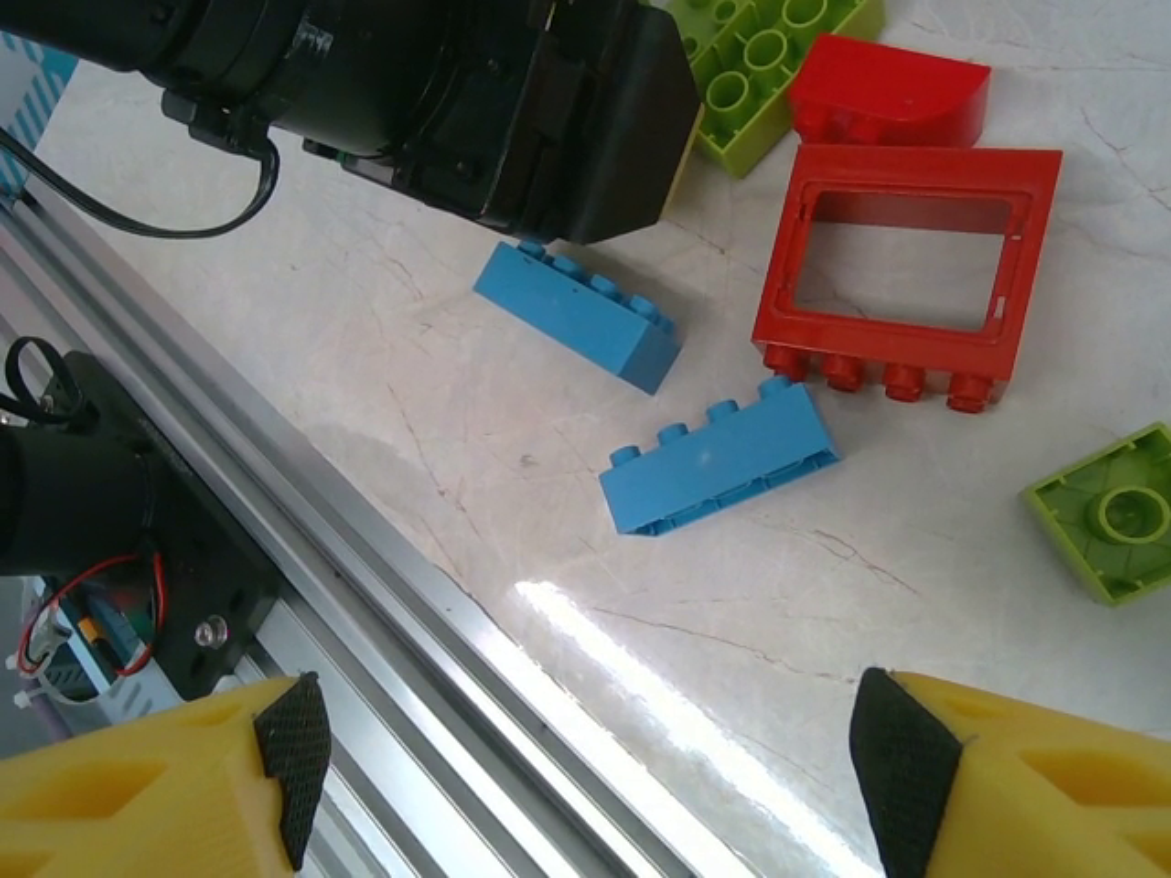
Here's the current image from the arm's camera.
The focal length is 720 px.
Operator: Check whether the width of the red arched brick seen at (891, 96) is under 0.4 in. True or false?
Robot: False
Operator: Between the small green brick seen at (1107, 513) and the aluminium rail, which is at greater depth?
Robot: The aluminium rail
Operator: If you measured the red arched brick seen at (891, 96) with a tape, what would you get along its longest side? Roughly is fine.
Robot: 2 in
